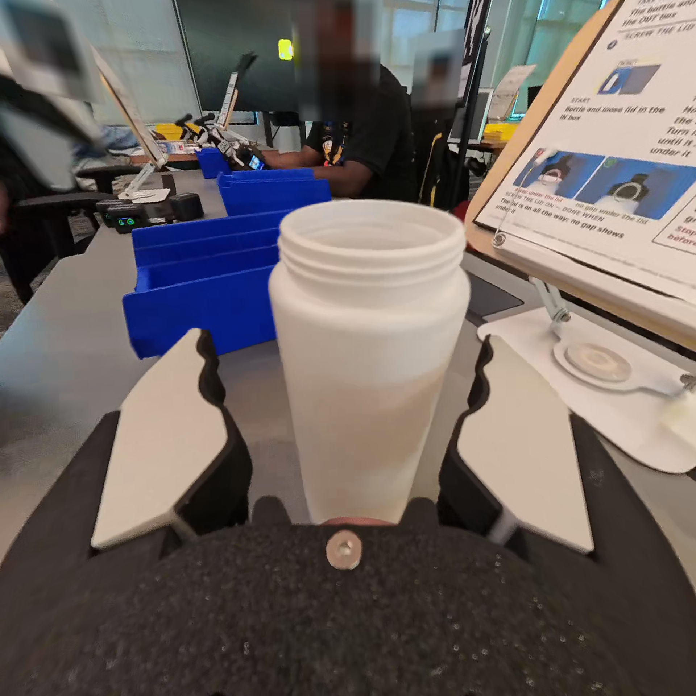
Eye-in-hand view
<question>Could you estimate how far the blue bin at pixel column 211, row 293 is from the camera? Round it.</question>
<answer>30 centimeters</answer>
<question>Distance of the seated person at pixel column 361, row 150 from camera < 40 centimeters? Return a boolean.</question>
<answer>False</answer>
<question>Kindly provide the distance between the seated person at pixel column 361, row 150 and the blue bin at pixel column 211, row 293. Round it.</question>
<answer>99 centimeters</answer>
<question>Could you check if the point at column 428, row 2 is closer to the camera than 900 centimeters? Return a boolean.</question>
<answer>True</answer>
<question>I need the actual distance from the point at column 407, row 420 to the point at column 428, row 2, not the on-screen one. Round it.</question>
<answer>638 centimeters</answer>
<question>hey which is further back, the point at column 407, row 420 or the point at column 636, row 184</question>
<answer>The point at column 636, row 184</answer>
<question>Give the depth of the point at column 480, row 371 relative to the camera. Round it.</question>
<answer>10 centimeters</answer>
<question>Not the pixel distance, the real one: how far is the point at column 636, row 184 from the point at column 243, row 99? Round it.</question>
<answer>392 centimeters</answer>
